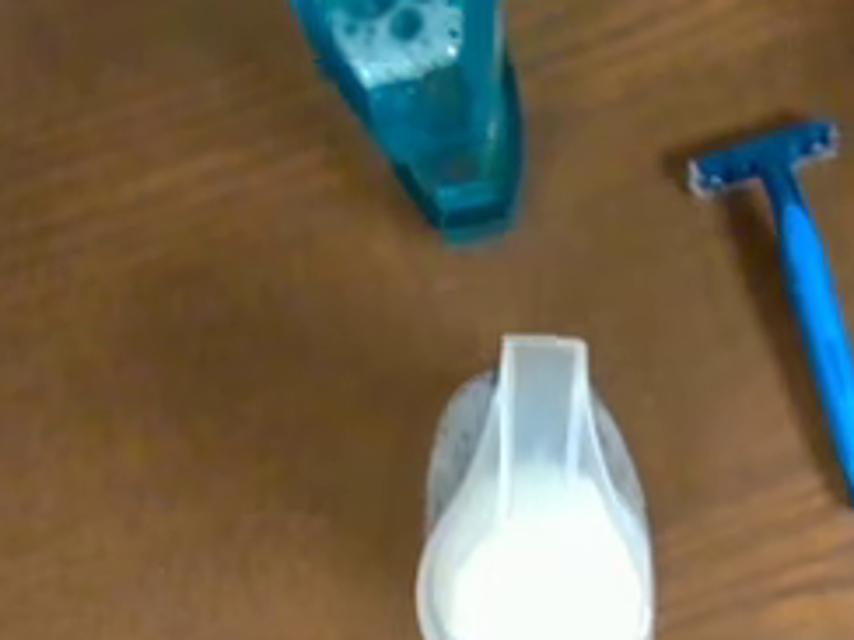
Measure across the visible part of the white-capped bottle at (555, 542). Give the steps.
Real span: about 3.6 cm
Edges: (425, 542), (649, 542)
Span in the image = 649 - 425 = 224 px
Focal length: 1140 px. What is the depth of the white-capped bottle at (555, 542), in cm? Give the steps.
Depth = focal length * real span / span in the image = 1140 * 3.6 / 224 = 18.3 cm
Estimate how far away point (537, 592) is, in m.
0.168
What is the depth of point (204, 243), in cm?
34.0
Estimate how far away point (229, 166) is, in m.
0.340
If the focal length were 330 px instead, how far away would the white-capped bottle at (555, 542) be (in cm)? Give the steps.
Depth = focal length * real span / span in the image = 330 * 3.6 / 224 = 5.3 cm
